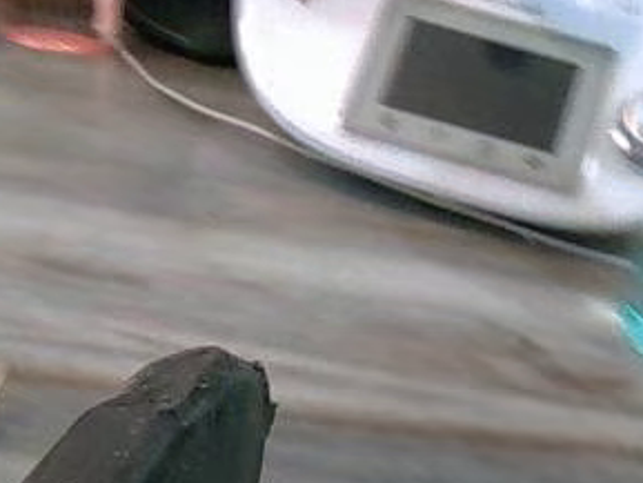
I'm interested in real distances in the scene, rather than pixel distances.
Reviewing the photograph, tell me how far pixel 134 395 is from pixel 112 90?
0.476 metres

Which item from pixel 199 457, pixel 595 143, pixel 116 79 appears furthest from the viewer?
pixel 116 79

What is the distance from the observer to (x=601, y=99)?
17.17 inches

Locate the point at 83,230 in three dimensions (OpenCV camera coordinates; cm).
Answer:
(-9.3, -0.3, 37.5)

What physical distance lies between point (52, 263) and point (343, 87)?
7.01 inches

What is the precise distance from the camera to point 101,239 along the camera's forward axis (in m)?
0.369

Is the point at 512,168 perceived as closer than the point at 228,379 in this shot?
No

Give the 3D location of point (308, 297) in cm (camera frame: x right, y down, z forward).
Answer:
(-0.5, 2.2, 35.2)

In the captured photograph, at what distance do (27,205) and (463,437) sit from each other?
8.18 inches

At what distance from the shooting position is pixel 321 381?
0.298m

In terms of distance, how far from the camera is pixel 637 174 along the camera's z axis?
0.420 m

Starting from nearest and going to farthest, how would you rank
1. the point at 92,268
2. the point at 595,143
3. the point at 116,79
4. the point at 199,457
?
the point at 199,457
the point at 92,268
the point at 595,143
the point at 116,79

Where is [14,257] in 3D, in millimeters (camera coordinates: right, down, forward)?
(-109, 7, 345)

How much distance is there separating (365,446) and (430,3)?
0.274m

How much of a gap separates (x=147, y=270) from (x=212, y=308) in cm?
3.4

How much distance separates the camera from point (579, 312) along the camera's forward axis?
0.381 m

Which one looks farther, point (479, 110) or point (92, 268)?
point (479, 110)

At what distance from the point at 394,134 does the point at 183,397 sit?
14.57 inches

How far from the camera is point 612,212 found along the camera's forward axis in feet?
1.364

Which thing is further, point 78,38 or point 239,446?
point 78,38

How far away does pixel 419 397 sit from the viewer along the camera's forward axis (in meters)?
0.297

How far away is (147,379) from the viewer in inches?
3.49

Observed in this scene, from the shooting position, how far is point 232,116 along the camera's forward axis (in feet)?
1.758
